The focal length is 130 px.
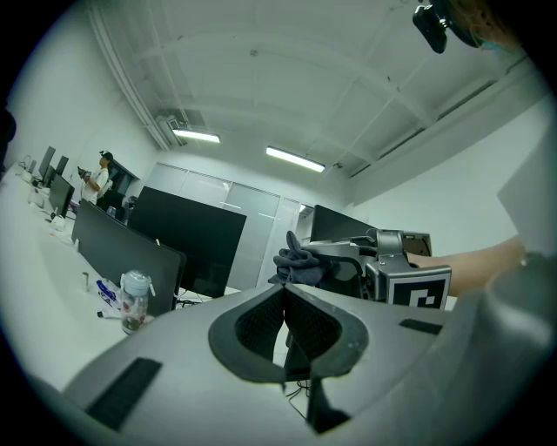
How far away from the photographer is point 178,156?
9.014ft

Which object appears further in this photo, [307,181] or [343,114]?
[307,181]

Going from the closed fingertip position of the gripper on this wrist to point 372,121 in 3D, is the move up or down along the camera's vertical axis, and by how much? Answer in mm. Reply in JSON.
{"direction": "up", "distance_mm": 1435}

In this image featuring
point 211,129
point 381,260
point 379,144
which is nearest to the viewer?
point 381,260

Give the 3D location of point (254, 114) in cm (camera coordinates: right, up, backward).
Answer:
(-51.7, 208.4, -217.3)

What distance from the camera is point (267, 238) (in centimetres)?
272.6

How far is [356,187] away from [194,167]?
13.676 ft

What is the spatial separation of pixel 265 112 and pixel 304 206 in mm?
2282

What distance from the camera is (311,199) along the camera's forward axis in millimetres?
3102

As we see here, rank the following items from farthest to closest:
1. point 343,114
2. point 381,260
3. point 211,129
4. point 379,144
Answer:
point 211,129
point 379,144
point 343,114
point 381,260

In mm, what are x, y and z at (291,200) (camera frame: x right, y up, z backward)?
(242, 434, -3011)

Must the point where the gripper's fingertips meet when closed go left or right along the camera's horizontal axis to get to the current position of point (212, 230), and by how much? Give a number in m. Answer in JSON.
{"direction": "left", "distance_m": 0.294}

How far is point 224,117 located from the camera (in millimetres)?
2494

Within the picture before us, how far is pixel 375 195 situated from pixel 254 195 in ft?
8.56

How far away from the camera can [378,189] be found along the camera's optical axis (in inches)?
91.74

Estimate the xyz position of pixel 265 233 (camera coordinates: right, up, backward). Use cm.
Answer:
(-33.0, -30.4, -273.7)

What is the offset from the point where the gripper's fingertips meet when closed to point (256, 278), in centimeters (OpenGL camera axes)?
(-50.3, -114.5, -240.3)

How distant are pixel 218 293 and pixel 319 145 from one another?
130.13 inches

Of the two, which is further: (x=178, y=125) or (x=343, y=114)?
(x=178, y=125)

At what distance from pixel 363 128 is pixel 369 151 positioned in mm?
665

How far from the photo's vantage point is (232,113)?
7.045ft

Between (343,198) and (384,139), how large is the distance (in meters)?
1.71

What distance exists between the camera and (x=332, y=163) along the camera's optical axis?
3216mm

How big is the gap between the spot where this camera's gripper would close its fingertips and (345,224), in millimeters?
222

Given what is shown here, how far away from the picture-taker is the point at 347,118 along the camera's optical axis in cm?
191.6

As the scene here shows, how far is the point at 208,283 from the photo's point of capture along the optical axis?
45.5cm

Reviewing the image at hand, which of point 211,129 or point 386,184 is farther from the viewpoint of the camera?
point 211,129
